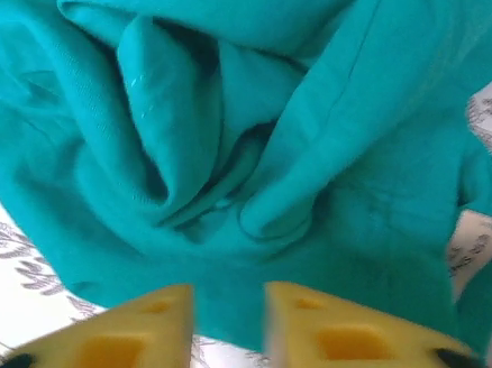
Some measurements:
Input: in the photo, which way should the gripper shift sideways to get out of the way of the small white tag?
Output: left
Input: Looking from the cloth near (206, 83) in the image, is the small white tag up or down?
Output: down
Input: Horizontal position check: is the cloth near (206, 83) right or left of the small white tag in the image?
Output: left
